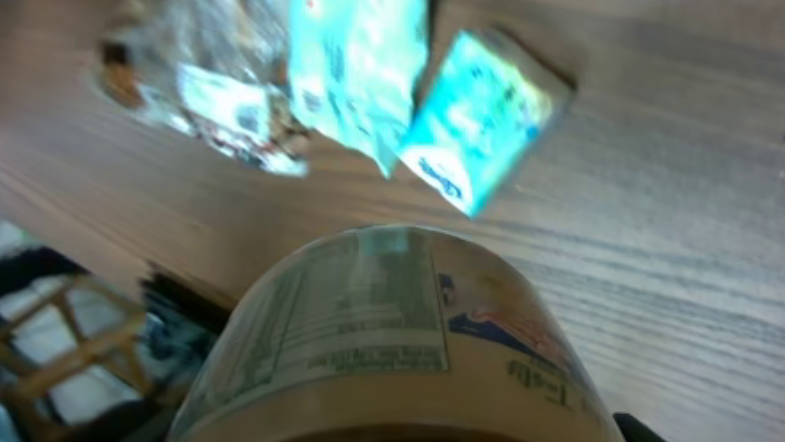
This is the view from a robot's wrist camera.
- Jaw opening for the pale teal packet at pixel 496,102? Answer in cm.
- Looks like 5.0 cm.
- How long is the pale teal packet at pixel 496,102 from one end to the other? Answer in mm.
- Probably 74 mm.
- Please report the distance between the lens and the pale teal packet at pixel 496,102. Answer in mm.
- The camera is 244 mm from the pale teal packet at pixel 496,102.
